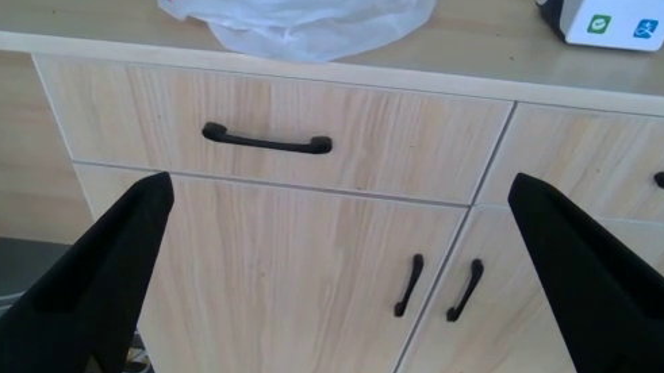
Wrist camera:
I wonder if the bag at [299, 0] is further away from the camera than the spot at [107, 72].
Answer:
no
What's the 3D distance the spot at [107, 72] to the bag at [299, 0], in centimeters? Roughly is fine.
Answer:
20 centimeters
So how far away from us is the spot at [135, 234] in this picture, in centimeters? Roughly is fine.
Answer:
10 centimeters
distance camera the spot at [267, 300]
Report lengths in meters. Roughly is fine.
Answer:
0.66 meters
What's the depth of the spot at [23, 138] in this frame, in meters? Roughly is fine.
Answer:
1.09 meters
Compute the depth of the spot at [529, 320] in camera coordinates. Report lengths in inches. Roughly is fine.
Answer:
25 inches
